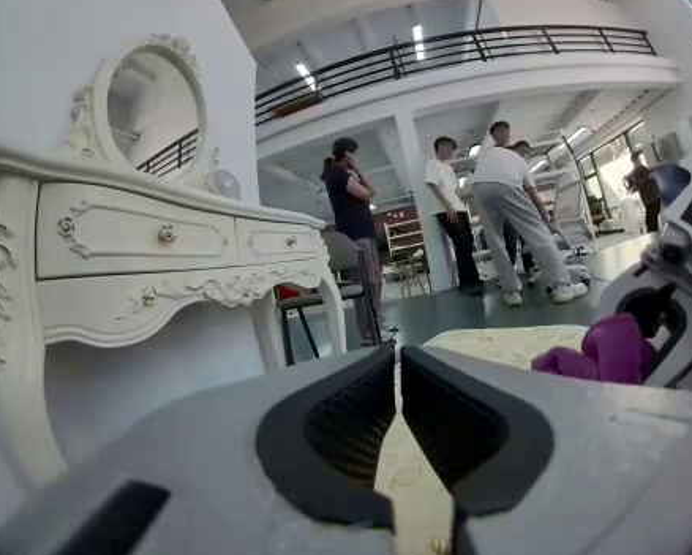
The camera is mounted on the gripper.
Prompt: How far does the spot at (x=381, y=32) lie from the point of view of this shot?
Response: 301.5 cm.

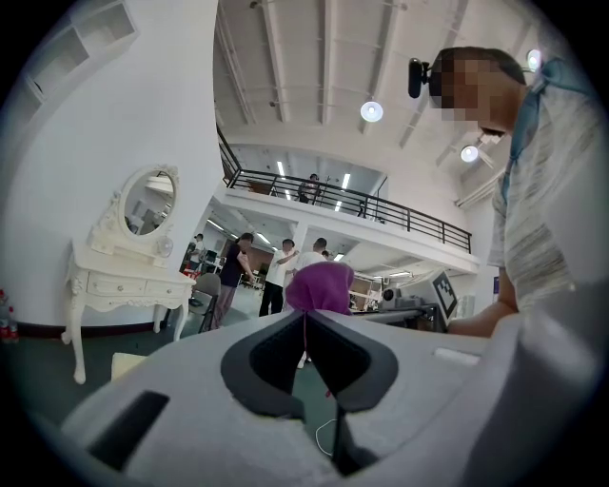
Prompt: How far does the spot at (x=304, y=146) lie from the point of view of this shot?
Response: 402.1 cm.

